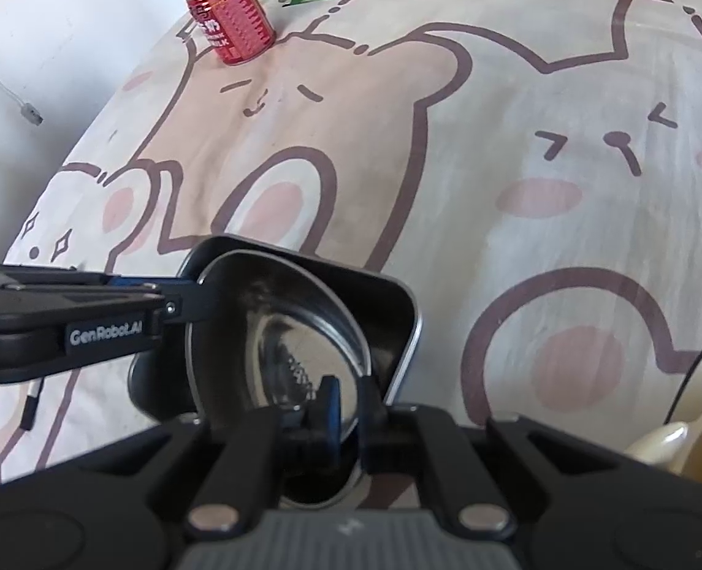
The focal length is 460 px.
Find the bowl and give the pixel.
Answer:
(281, 331)

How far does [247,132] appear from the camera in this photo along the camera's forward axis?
0.361 m

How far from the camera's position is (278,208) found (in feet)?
1.016

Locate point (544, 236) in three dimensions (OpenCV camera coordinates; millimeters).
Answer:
(107, -27, 238)

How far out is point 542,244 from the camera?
0.236 meters

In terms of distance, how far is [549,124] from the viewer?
10.59 inches

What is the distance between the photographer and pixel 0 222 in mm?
758

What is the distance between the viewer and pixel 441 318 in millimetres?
237

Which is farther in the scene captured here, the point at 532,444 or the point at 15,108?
the point at 15,108

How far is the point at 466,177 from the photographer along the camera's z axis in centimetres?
27.1

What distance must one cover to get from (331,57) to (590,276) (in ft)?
0.946

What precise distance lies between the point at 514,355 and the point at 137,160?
0.381m

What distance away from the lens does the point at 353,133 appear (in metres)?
0.319

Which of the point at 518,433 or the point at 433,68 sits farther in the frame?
the point at 433,68

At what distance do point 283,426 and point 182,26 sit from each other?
0.628 metres

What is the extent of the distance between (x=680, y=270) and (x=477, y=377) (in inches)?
5.04

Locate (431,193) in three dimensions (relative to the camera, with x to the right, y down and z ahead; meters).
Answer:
(0.049, -0.056, 0.274)

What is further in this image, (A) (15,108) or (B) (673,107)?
(A) (15,108)
